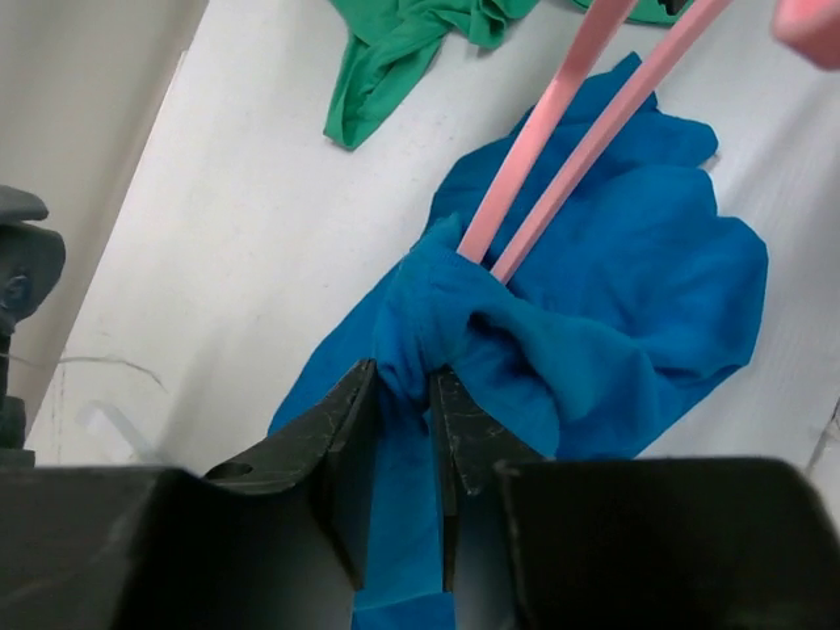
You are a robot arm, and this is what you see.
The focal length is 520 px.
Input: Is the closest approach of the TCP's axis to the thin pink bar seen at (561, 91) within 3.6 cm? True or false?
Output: false
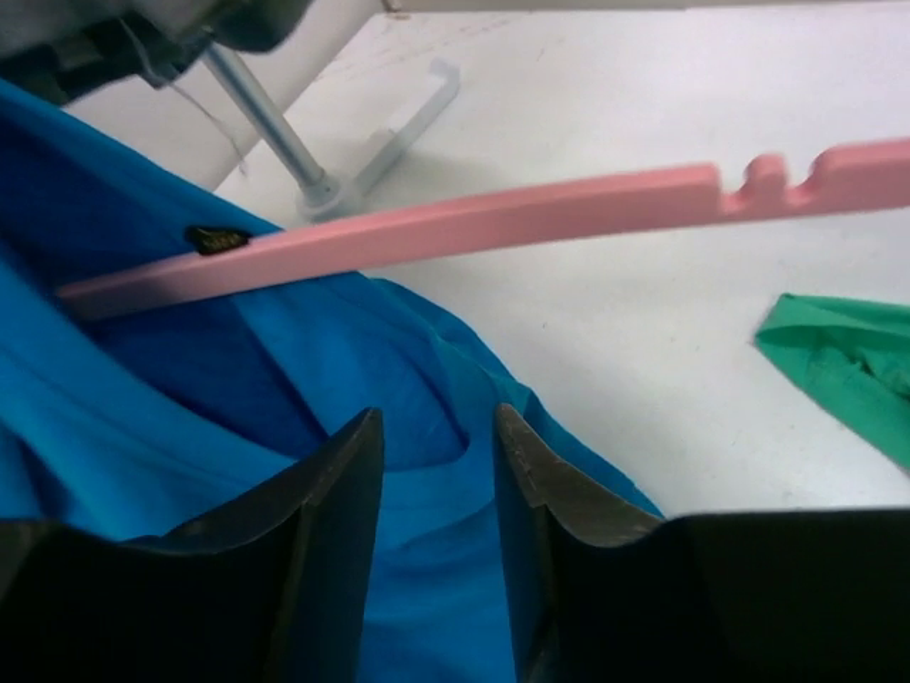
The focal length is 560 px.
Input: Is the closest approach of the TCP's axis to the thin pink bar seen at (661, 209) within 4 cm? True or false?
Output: false
